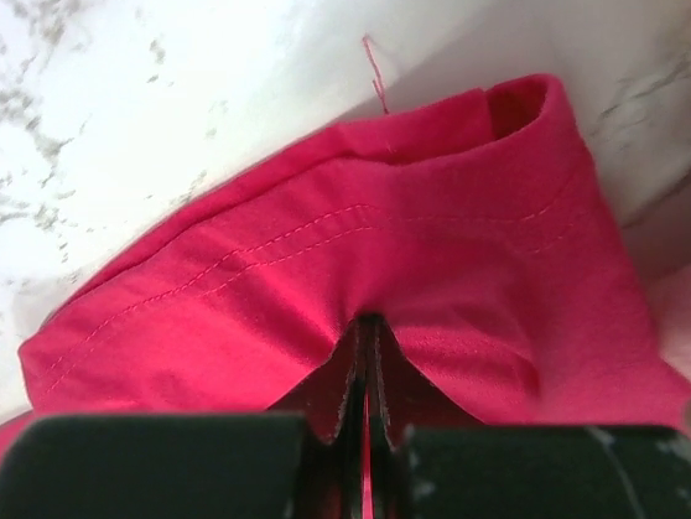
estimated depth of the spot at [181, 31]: 9.9 centimeters
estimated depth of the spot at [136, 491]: 3.1 centimeters
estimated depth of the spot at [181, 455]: 3.3 centimeters
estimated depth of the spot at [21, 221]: 14.3 centimeters
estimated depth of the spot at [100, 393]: 18.5 centimeters
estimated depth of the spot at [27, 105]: 11.6 centimeters
